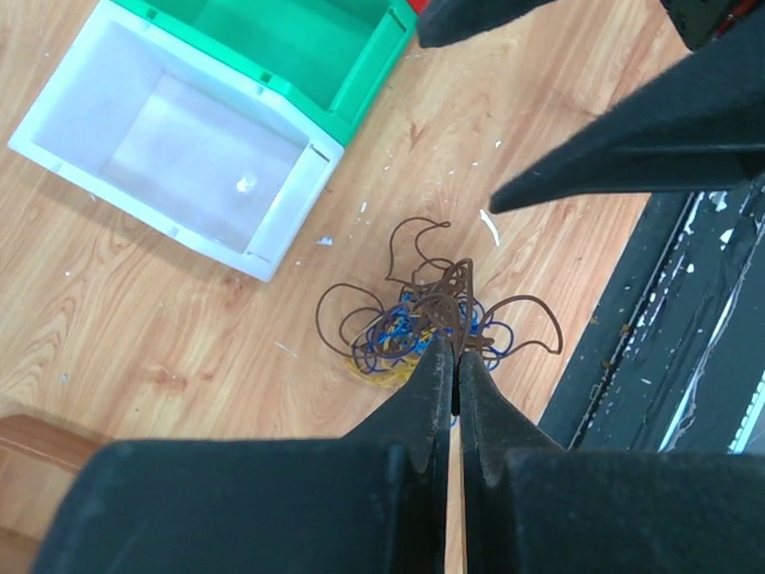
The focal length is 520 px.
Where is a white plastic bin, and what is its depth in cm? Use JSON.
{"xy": [187, 144], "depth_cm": 42.1}
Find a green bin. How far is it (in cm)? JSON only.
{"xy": [317, 48], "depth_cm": 43.3}
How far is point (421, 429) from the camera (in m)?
0.086
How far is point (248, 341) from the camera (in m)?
0.417
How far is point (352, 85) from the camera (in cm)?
38.9
